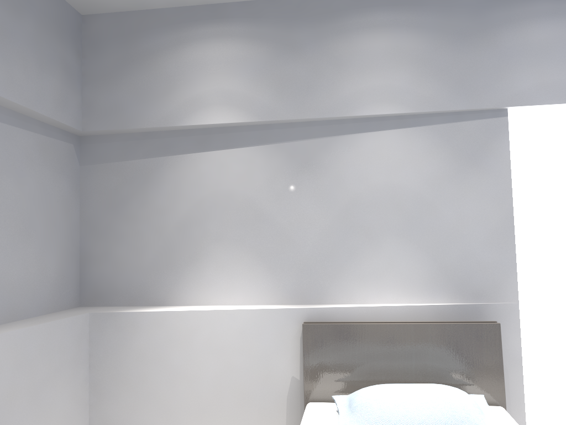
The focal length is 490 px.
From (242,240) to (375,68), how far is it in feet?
4.24

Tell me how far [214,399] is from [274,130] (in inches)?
63.0

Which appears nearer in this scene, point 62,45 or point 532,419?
point 62,45

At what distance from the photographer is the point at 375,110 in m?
2.86

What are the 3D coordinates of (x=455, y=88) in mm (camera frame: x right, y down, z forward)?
(991, -709, 2813)

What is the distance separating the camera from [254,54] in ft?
9.74

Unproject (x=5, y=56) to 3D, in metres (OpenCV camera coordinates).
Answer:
(-1.35, -0.76, 2.38)

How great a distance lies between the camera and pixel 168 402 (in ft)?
9.06

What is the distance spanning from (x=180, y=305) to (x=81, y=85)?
151cm

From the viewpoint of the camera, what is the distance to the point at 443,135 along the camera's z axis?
9.34 ft

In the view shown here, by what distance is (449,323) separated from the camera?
2.57 meters

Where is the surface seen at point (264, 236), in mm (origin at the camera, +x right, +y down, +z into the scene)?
(-112, 146, 2969)

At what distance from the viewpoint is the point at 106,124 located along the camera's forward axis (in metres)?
3.05

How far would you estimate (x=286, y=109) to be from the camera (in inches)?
115

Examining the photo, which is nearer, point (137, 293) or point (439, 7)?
point (439, 7)

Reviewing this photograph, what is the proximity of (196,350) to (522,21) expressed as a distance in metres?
2.63

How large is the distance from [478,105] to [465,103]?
0.24 feet

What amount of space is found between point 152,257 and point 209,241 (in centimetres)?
38

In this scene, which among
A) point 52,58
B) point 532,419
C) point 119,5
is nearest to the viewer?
point 52,58

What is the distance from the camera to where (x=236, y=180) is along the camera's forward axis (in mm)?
3015

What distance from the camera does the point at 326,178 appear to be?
116 inches

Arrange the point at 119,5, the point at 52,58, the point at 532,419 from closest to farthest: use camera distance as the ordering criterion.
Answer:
the point at 52,58 → the point at 119,5 → the point at 532,419

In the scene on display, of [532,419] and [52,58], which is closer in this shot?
[52,58]
